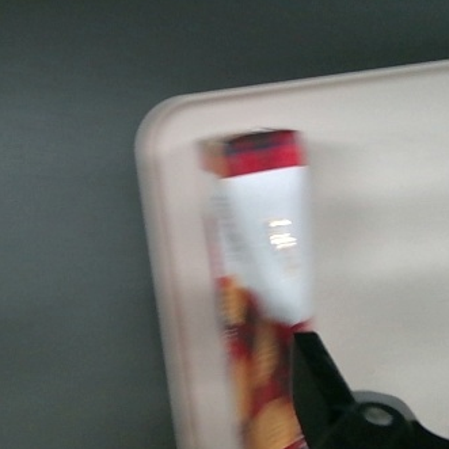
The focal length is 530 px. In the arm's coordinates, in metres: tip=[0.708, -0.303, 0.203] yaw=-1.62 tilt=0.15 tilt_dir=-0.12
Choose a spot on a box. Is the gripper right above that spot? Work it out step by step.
Box: pixel (261, 240)
Spot straight below the gripper: (152, 244)
Offset right in the picture ≈ 0.054 m
Offset up in the picture ≈ 0.018 m
Picture right, in the arm's axes = (cos(yaw), sin(yaw)) = (cos(-1.62), sin(-1.62)) = (-0.049, -0.999)
Picture up, in the arm's axes = (-sin(yaw), cos(yaw)) = (0.999, -0.049)
Move = offset right × picture right + offset up × picture up = 0.054 × (-0.049, -0.999) + 0.018 × (0.999, -0.049) = (0.015, -0.055) m
New position = tip + move = (0.708, -0.303) + (0.015, -0.055) = (0.723, -0.358) m
Distance to move = √(0.015² + (-0.055)²) = 0.057 m
Lined up (within 0.02 m)? 0.057 ≥ 0.02, so no
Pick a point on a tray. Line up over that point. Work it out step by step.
Tray: pixel (441, 244)
Spot straight below the gripper: (152, 244)
Offset right in the picture ≈ 0.193 m
Offset up in the picture ≈ -0.002 m
Picture right, in the arm's axes = (cos(yaw), sin(yaw)) = (cos(-1.62), sin(-1.62)) = (-0.049, -0.999)
Picture up, in the arm's axes = (-sin(yaw), cos(yaw)) = (0.999, -0.049)
Move = offset right × picture right + offset up × picture up = 0.193 × (-0.049, -0.999) + (-0.002) × (0.999, -0.049) = (-0.011, -0.193) m
New position = tip + move = (0.708, -0.303) + (-0.011, -0.193) = (0.697, -0.496) m
Distance to move = √((-0.011)² + (-0.193)²) = 0.193 m
Lined up already (within 0.02 m)? 0.193 ≥ 0.02, so no
